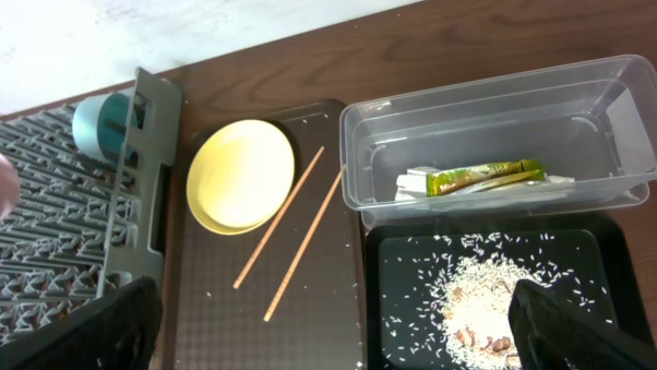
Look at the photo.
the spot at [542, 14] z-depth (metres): 0.50
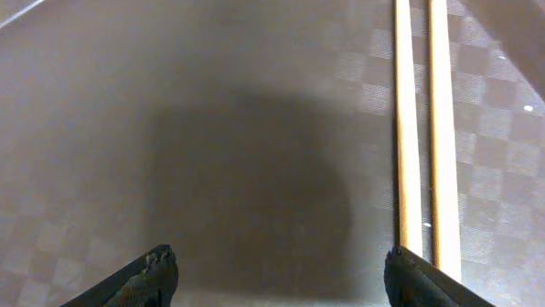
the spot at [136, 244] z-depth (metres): 0.13
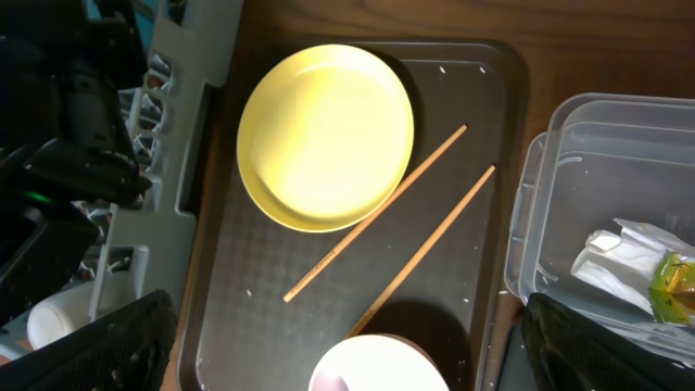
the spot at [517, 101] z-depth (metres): 0.30
